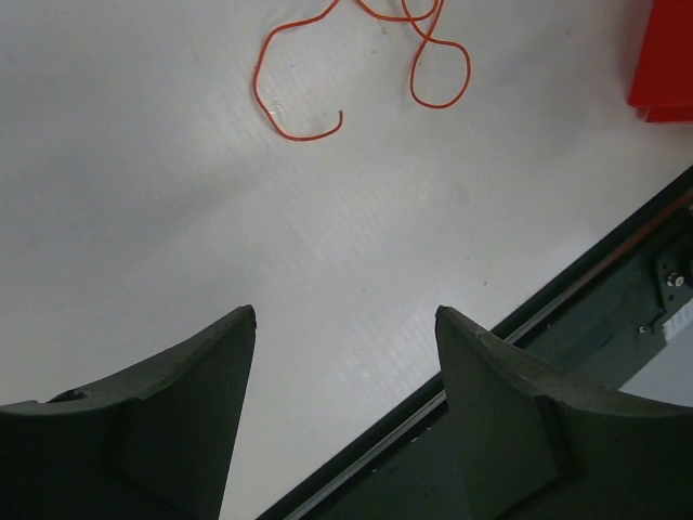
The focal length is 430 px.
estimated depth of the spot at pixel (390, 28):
24.4 centimeters
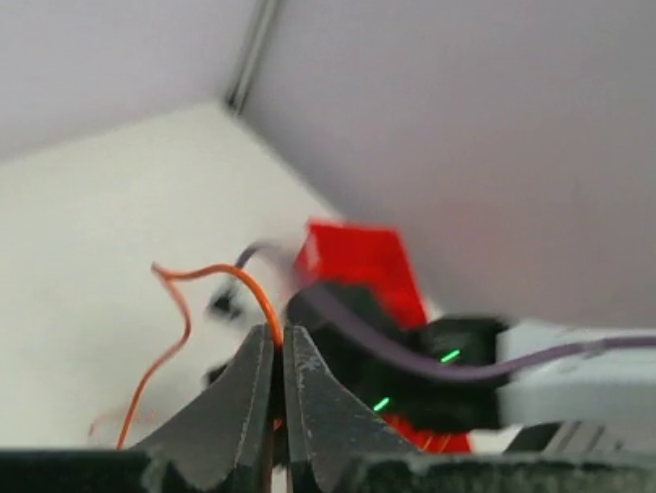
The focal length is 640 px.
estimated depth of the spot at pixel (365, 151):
100.0 centimeters
